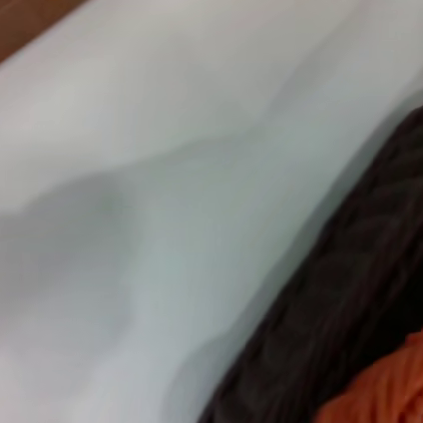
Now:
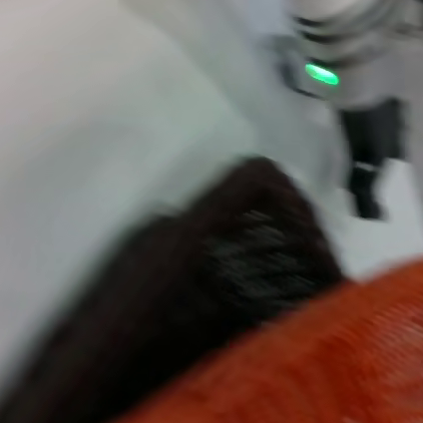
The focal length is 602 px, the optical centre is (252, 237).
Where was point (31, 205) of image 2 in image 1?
[323, 83]
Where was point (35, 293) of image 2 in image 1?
[322, 169]
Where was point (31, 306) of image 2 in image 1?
[318, 181]
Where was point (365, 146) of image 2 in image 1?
out of view
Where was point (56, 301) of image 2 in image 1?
[339, 178]
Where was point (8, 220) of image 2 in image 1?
[304, 97]
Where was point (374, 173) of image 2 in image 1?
out of view
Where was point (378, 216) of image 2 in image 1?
out of view
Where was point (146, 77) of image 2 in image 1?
out of view
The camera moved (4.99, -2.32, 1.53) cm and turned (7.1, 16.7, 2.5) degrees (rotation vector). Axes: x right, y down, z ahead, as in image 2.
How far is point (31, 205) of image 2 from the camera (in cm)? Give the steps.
In image 1: (323, 83)
Lens distortion: small
Without the rotation = (323, 83) rotated by (-7.1, -16.7, -2.5) degrees = (141, 161)
Parallax in x = 141 − 31 = 110 px
Pixels from centre = 141 − 252 = -111 px
Depth = (focal length × move right − pixels from centre × move ahead) / parallax = (602 × 4.99 − (-111) × 1.53) / 110 = (3003.98 − (-169.83)) / 110 = 3173.81 / 110 = 28.9 cm
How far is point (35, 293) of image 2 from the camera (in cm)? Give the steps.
In image 1: (322, 169)
Lens distortion: small
Without the rotation = (322, 169) rotated by (-7.1, -16.7, -2.5) degrees = (144, 245)
Parallax in x = 144 − 35 = 109 px
Pixels from centre = 144 − 252 = -108 px
Depth = (focal length × move right − pixels from centre × move ahead) / parallax = (602 × 4.99 − (-108) × 1.53) / 109 = (3003.98 − (-165.24)) / 109 = 3169.22 / 109 = 29.1 cm
